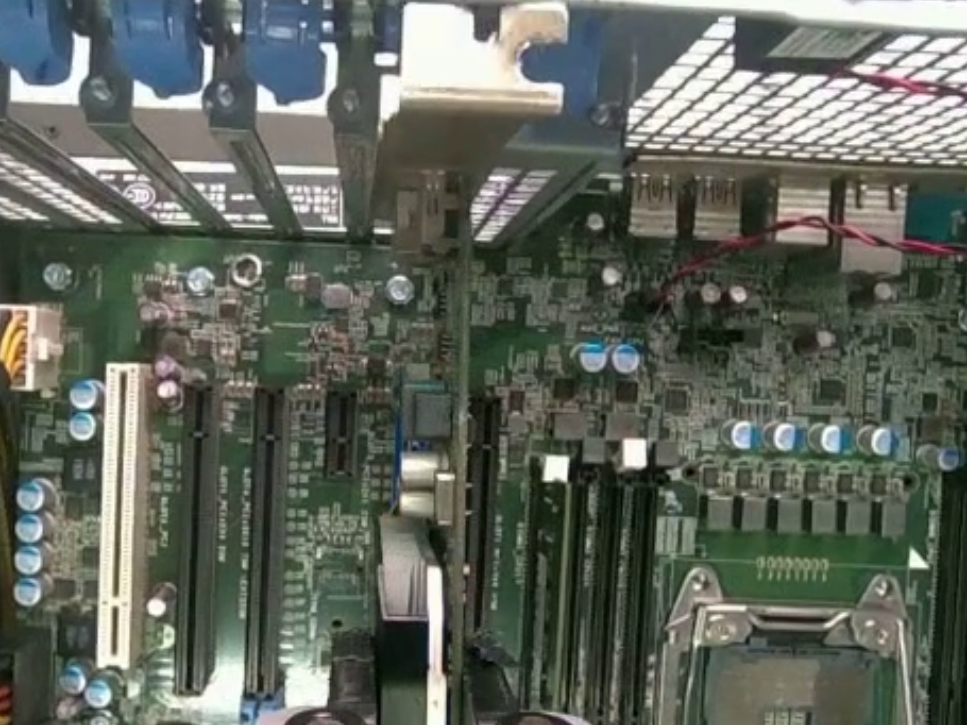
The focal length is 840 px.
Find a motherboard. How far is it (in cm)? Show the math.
Position in the image: (702, 464)
Endpoints: (22, 454), (951, 518)
Span in the image = √((951 - 22)² + (518 - 454)²) = 931 px
Real span ≈ 27.6 cm
Distance from the camera = focal length × real span / span in the image = 840 × 27.6 / 931 = 24.9 cm
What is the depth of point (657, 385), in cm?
24.6
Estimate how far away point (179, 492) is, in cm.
24.3
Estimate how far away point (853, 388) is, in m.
0.247
